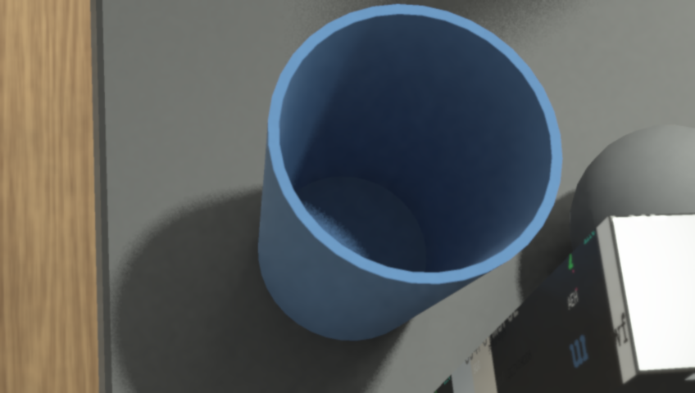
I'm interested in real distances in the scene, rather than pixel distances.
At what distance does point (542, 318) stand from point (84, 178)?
107.3cm

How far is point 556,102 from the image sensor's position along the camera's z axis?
1.899 ft

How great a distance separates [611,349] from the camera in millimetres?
379

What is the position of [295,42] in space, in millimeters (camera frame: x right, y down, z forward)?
(-17, -52, 567)

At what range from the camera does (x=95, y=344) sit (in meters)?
1.41

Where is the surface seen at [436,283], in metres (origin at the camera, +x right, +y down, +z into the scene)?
(0.023, 0.023, 0.442)

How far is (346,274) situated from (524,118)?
0.07 metres

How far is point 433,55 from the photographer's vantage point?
1.591 ft

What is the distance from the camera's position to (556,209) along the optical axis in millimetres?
564

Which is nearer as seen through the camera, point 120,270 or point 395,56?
point 395,56

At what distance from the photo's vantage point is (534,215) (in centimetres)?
45.5

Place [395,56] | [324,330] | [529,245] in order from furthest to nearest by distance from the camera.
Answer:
1. [529,245]
2. [324,330]
3. [395,56]

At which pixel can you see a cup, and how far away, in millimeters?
[400,168], 537 millimeters

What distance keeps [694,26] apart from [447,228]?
0.448 ft

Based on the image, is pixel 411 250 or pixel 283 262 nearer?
pixel 283 262

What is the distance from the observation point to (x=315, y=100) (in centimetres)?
49.2

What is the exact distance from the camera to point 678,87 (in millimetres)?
591

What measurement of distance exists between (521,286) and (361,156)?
0.07m
